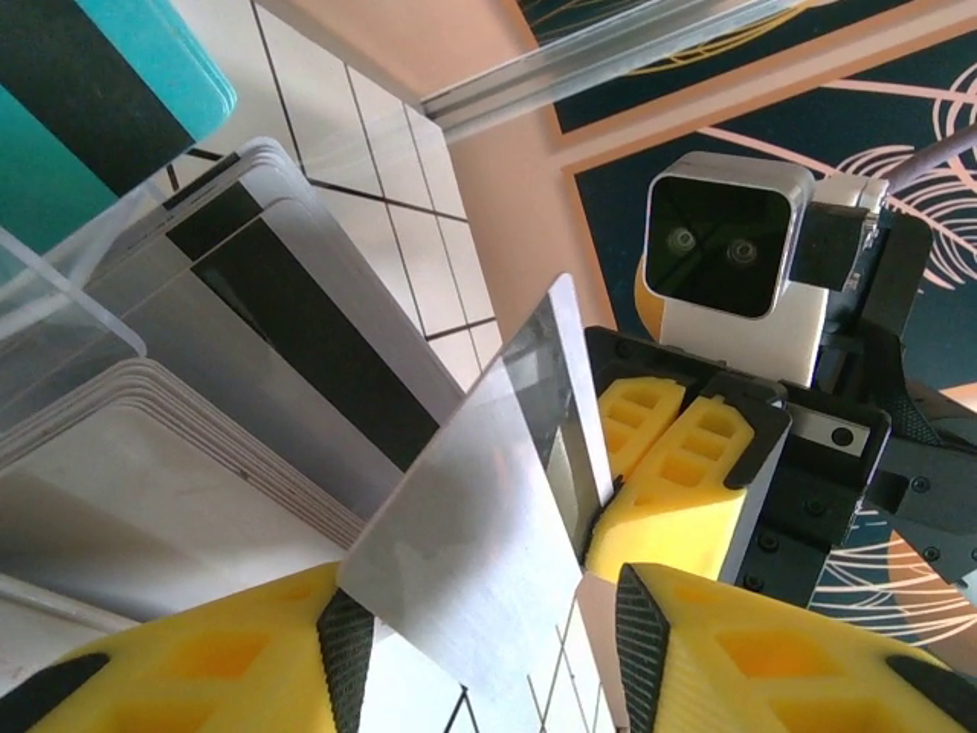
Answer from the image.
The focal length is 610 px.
Input: To point directly at the thin whitish plastic card at (460, 535), which way does the arm need to shift in the wrist camera view, upward or downward? Answer in a sentence.
Output: Aiming the end effector at the thin whitish plastic card at (460, 535) requires, in the camera image, a move up.
Input: Exercise: find the lateral displacement from the fingertips to the thin whitish plastic card at (460, 535). Answer in a sentence.
Output: Relative to the jaws, the side-to-side position of the thin whitish plastic card at (460, 535) is 0.5 cm left.
